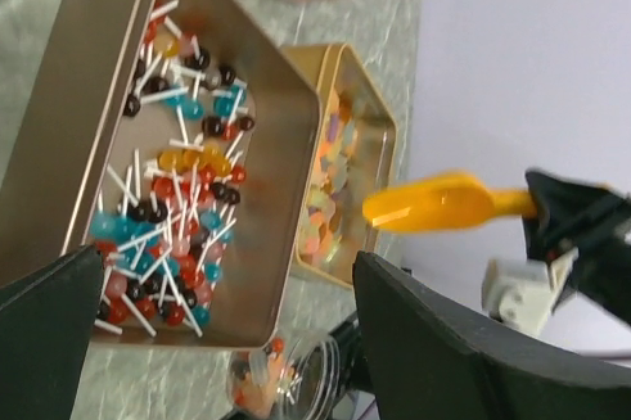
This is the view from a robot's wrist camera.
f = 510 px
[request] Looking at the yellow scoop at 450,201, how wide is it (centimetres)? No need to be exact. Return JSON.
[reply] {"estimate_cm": 5}
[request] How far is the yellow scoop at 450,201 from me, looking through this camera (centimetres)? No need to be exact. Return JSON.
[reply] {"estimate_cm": 47}
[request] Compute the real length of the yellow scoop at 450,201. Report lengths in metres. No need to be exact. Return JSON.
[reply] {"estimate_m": 0.15}
